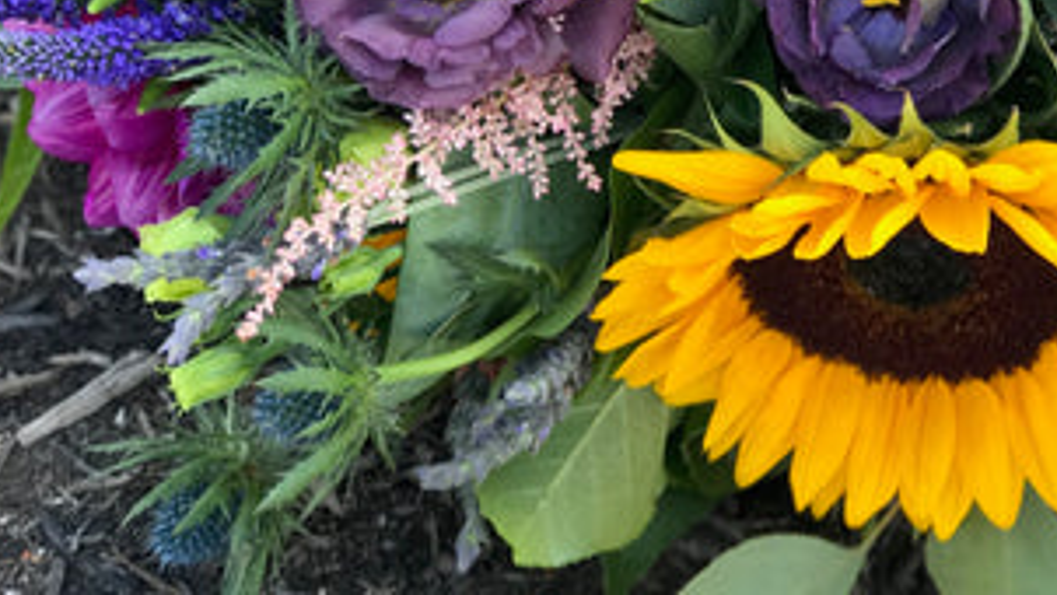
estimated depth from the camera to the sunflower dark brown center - 21 in
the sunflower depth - 21 in
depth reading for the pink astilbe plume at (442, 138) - 20 in
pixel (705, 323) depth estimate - 20 in
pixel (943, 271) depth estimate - 21 in
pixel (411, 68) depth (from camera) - 20 in
